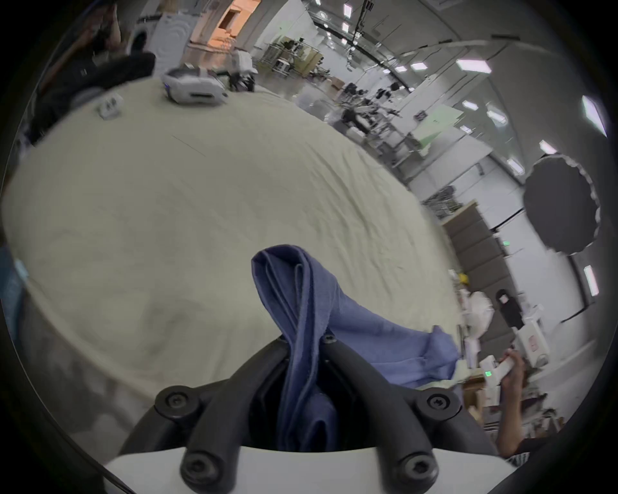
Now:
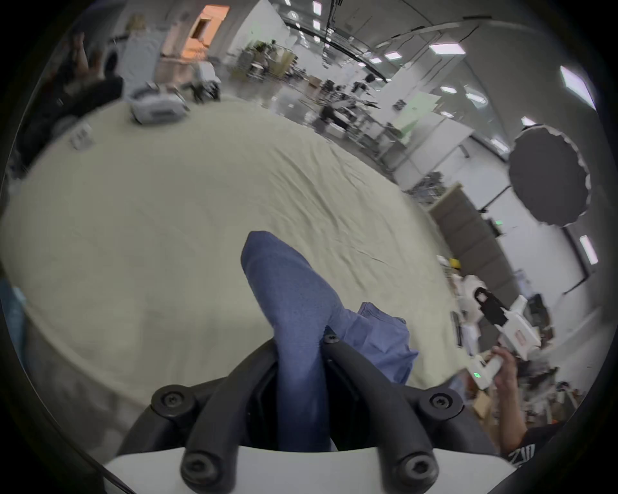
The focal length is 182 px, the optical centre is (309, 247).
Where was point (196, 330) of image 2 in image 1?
[241, 325]
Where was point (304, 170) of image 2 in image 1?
[338, 172]
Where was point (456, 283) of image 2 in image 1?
[463, 298]
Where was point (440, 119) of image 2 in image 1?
[460, 134]
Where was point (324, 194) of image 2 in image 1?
[356, 199]
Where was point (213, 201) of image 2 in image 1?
[258, 193]
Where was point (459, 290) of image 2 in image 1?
[466, 305]
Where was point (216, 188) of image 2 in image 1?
[260, 180]
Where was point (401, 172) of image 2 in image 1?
[416, 183]
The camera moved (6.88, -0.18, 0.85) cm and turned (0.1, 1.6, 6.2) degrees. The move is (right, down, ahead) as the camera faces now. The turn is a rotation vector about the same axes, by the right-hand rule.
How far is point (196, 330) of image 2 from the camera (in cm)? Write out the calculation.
In image 1: (241, 325)
Lens distortion: too large to triangulate
Estimated depth ≈ 19.6 cm
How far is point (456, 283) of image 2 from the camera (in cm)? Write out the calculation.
In image 1: (463, 298)
Lens distortion: too large to triangulate
Estimated depth ≈ 78.4 cm
